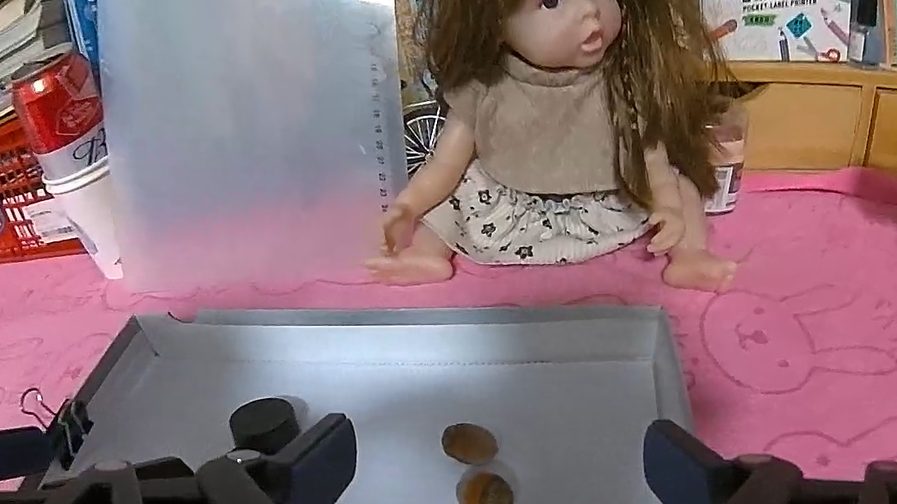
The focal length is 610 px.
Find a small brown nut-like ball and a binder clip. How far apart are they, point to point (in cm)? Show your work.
Small brown nut-like ball: pixel (482, 494), depth ≈ 22.7 cm
Binder clip: pixel (67, 423), depth ≈ 24.6 cm
Difference across the image ≈ 21.3 cm
Depth difference = 24.6 - 22.7 = 1.9 cm
Total distance = √(difference across the image² + depth difference²) = √(21.3² + 1.9²) = 21.4 cm
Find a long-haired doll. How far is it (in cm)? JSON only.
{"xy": [569, 49], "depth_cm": 30.5}
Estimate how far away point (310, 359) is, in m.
0.310
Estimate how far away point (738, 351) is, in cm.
29.8
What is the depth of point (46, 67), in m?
0.309
